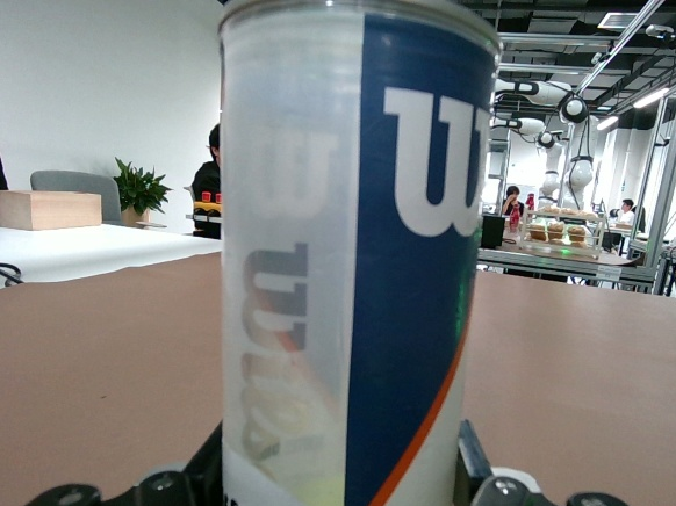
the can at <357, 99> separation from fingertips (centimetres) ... 12.7
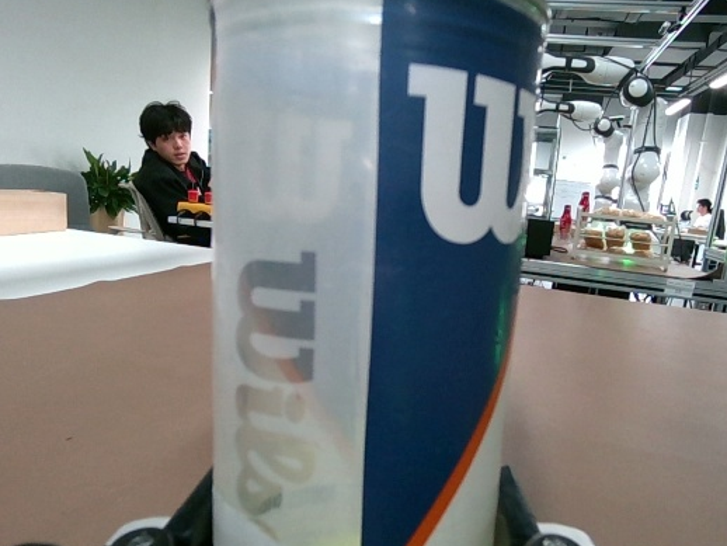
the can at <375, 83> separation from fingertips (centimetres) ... 12.6
